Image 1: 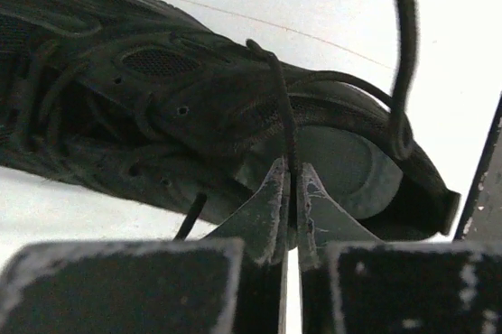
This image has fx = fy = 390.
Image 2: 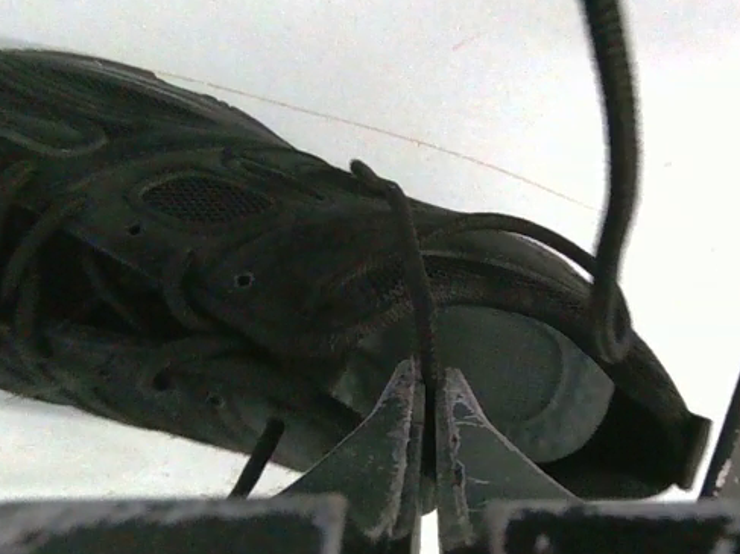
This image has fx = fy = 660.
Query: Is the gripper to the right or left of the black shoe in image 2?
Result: right
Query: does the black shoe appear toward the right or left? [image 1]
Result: left
